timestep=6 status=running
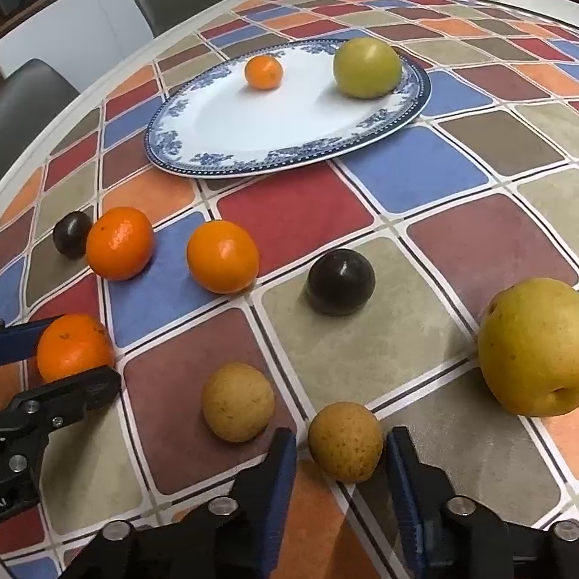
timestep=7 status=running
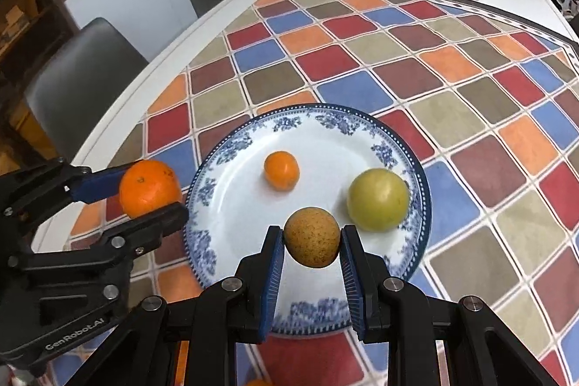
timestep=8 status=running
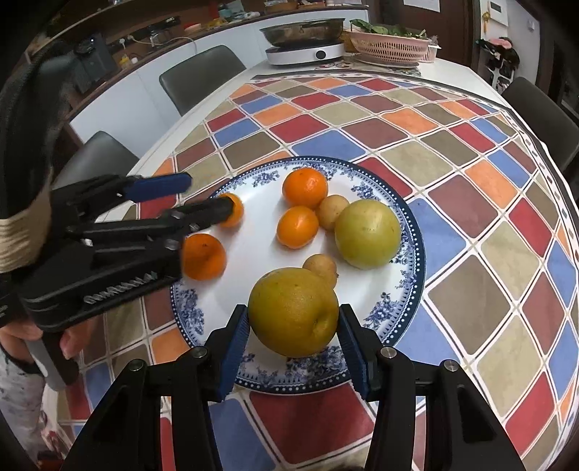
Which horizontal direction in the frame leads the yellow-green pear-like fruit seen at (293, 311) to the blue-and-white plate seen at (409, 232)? right
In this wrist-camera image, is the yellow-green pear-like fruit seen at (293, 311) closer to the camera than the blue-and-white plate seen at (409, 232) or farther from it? closer
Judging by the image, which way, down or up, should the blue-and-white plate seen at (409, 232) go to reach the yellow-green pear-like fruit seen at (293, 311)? down
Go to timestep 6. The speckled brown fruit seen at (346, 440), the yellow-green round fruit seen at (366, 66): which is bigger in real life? the yellow-green round fruit
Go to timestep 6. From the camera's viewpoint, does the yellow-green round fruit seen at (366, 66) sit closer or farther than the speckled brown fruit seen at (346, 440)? farther
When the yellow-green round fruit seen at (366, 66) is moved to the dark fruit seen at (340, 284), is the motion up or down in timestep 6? down
